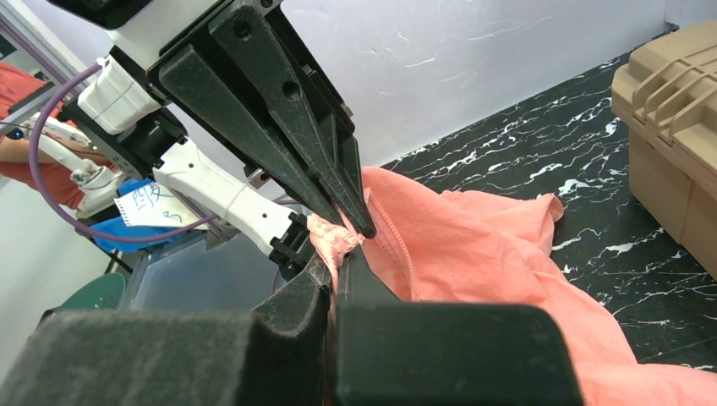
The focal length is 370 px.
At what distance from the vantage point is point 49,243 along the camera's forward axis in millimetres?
2071

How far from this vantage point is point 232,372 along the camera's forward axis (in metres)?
0.033

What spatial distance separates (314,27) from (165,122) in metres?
0.320

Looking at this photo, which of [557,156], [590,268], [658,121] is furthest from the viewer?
[557,156]

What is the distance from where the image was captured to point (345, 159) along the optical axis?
0.220 metres

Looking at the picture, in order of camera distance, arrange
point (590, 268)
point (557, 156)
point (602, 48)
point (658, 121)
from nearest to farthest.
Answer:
point (658, 121) → point (590, 268) → point (557, 156) → point (602, 48)

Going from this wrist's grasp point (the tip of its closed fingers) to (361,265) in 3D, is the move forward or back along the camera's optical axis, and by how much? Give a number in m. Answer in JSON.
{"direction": "back", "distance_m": 0.035}

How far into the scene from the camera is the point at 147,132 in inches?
18.79

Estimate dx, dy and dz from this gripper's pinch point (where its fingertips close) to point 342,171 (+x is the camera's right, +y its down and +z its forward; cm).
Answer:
(-0.1, -3.6, 4.4)

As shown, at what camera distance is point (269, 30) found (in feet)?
0.533

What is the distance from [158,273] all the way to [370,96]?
0.652 meters

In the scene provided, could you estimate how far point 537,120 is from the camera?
67.8cm

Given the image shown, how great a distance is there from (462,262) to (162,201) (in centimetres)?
69.7

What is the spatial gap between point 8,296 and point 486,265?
93.96 inches

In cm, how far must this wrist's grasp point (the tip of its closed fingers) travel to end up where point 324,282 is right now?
5.0

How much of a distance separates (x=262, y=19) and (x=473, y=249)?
0.269 metres

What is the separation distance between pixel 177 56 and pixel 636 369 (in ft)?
1.258

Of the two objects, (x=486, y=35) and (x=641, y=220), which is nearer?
(x=641, y=220)

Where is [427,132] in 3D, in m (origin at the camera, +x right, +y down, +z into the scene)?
(0.147, -0.161, 0.790)

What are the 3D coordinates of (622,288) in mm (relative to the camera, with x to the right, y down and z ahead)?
(307, 95, 423)

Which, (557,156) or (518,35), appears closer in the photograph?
(557,156)

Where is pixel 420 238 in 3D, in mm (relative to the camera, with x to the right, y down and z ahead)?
(55, 28, 326)

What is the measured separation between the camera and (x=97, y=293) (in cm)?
117.0

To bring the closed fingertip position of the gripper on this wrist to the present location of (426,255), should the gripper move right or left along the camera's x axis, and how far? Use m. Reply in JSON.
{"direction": "right", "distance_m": 0.071}

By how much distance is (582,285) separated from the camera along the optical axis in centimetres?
44.4

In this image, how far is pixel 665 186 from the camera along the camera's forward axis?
0.398 metres

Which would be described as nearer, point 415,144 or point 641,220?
point 641,220
